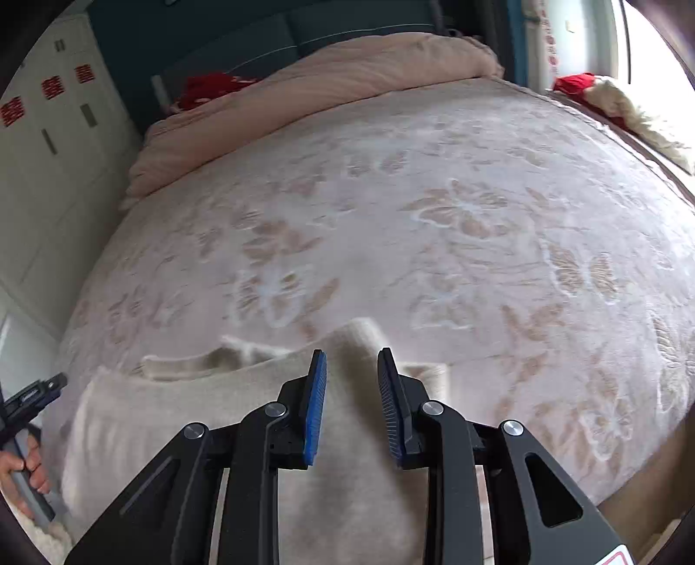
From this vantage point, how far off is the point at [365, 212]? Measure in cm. 35.6
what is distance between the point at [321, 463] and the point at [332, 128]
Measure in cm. 72.6
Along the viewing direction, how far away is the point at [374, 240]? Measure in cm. 31.9
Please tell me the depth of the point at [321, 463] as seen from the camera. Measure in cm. 16.7
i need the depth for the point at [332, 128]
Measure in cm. 62.7
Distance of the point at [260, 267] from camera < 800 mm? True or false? True.
